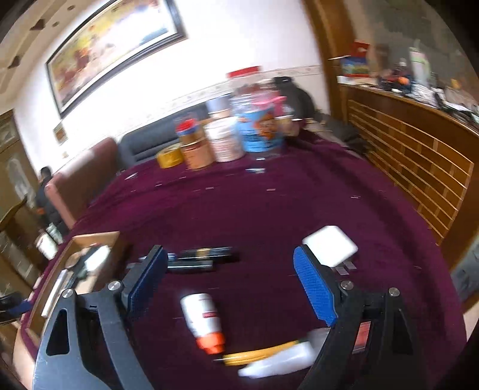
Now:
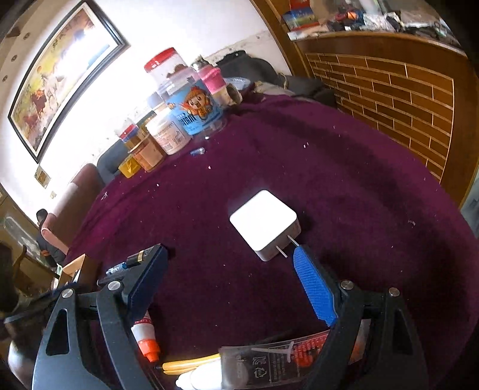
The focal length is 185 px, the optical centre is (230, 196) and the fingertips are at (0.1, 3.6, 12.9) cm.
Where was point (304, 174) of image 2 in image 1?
[353, 220]
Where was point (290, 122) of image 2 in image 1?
[345, 173]
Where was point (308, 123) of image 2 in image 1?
[359, 179]
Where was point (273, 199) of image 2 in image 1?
[340, 234]
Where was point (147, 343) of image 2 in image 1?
[216, 335]
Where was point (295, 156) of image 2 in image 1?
[347, 204]
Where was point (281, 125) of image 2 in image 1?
[337, 173]
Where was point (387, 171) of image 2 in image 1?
[410, 234]
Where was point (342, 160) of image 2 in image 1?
[382, 217]
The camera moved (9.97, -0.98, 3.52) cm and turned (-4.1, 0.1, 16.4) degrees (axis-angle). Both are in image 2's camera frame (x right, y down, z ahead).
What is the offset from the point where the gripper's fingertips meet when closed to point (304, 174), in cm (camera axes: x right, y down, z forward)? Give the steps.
Same point in image 1: (353, 220)
Lens distortion: too large to triangulate
Estimated depth ≈ 19.1 cm
Right of the camera ≈ 8.1 cm
Down from the camera ≈ -2.5 cm
From the fingertips = (right, down, depth) - fingertips = (8.1, -2.5, 19.1) - (0.1, 3.6, 12.9) = (8.0, -6.1, 6.2) cm
Between the fingers? no
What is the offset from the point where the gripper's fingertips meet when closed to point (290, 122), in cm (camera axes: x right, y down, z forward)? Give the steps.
Same point in image 1: (345, 173)
Lens distortion: too large to triangulate
Estimated depth ≈ 24.5 cm
Right of the camera ≈ 8.9 cm
Down from the camera ≈ -10.9 cm
From the fingertips = (right, down, depth) - fingertips = (8.9, -10.9, 24.5) - (0.1, 3.6, 12.9) = (8.8, -14.5, 11.6) cm
Between the fingers? no
